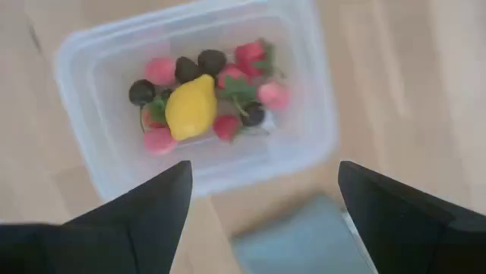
Query: What distance along the pointing axis separates the jaws from the produce @ 205,96, in centimeters?
Result: 10.7 centimetres
Query: to point at the produce @ 205,96 how must the gripper move in left right and up down
Report lengths in centimeters.
Result: Left: 4.2 centimetres, then up: 1.6 centimetres
Query: Along the gripper's forward direction, how far do the fingertips have left to the yellow lemon @ 190,106, in centimeters?
Result: 10.3 centimetres
Query: To line the hand up with the yellow lemon @ 190,106, how far left or right, and how far up or down, in centimeters?
Result: Left: 5.5 centimetres, then up: 0.8 centimetres
